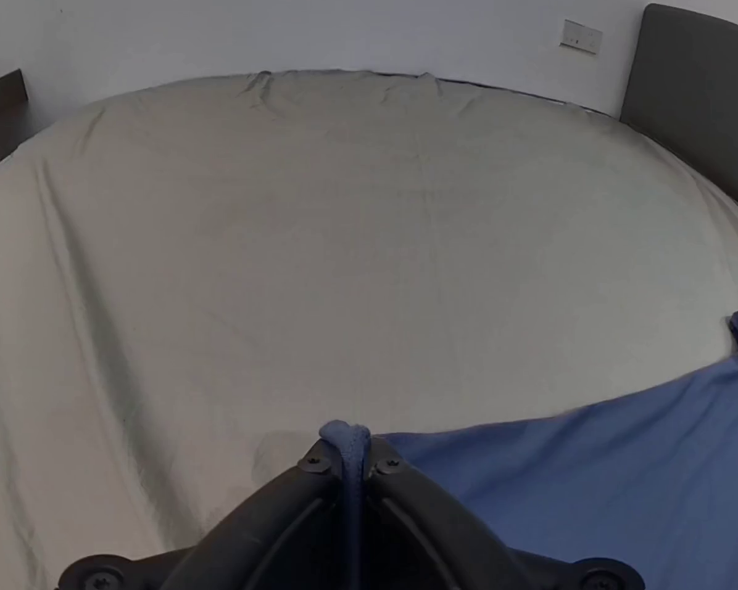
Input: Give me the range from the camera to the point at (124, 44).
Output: The depth is 0.731 meters.
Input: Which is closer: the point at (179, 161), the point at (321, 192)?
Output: I'd say the point at (321, 192).
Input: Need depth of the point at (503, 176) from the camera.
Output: I'd estimate 0.455 meters.
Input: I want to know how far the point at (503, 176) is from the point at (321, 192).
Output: 0.260 meters or so.
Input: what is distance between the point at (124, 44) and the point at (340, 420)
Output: Around 1.258 meters.
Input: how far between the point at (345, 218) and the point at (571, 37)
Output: ~1.169 meters
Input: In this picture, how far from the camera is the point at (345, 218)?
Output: Estimated at 0.348 meters.
